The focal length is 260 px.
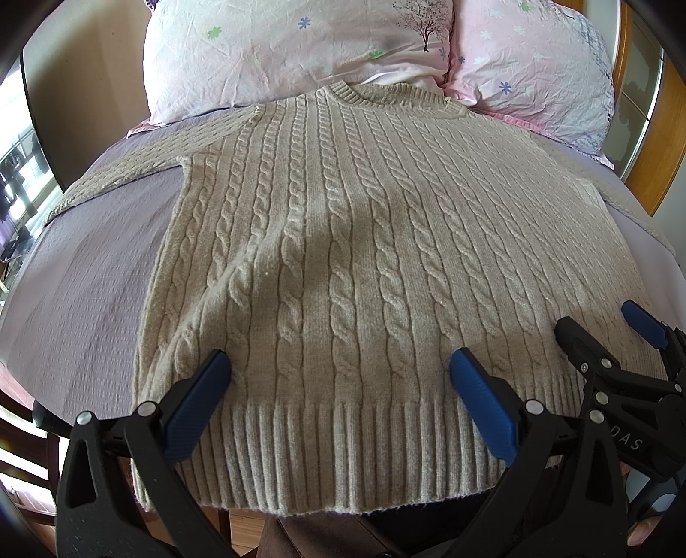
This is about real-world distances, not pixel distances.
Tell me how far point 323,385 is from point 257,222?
0.364ft

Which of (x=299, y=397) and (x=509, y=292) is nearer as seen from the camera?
(x=299, y=397)

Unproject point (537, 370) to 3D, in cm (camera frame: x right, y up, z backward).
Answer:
(10.5, -4.9, -10.7)

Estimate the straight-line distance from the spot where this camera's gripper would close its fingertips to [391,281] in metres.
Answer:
0.044

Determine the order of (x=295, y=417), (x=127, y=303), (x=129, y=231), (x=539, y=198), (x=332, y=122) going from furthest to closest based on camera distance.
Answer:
(x=332, y=122)
(x=539, y=198)
(x=129, y=231)
(x=127, y=303)
(x=295, y=417)

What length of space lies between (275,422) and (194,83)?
18.02 inches

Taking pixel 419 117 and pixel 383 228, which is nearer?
pixel 383 228

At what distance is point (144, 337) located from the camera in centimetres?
11.0

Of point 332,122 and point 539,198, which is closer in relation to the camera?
point 539,198

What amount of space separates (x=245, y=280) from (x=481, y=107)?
492mm

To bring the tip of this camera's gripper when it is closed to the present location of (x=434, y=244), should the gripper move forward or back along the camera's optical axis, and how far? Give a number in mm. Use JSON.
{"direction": "forward", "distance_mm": 26}

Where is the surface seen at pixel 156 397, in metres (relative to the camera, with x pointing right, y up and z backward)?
(-0.082, -0.052, -0.087)

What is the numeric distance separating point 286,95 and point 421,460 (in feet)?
1.449

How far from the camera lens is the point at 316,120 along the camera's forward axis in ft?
0.902

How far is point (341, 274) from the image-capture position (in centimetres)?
14.1

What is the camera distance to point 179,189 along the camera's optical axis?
20.3cm

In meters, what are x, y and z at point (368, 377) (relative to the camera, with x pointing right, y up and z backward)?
(0.012, -0.043, -0.110)

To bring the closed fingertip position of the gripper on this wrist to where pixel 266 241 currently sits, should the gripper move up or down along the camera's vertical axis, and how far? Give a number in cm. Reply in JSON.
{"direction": "up", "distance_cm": 5.5}

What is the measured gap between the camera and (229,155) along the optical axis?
0.221 meters

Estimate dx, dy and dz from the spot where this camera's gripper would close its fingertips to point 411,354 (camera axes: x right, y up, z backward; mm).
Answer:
(33, 0, 15)

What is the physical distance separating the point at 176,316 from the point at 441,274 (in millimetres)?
149

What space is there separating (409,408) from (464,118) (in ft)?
1.319

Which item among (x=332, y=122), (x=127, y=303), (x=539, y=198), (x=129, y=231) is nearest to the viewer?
(x=127, y=303)

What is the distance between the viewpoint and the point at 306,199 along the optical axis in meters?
0.179

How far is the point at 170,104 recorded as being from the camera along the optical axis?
0.304 metres

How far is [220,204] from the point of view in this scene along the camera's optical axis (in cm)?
17.7

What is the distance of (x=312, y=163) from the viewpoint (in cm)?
20.9
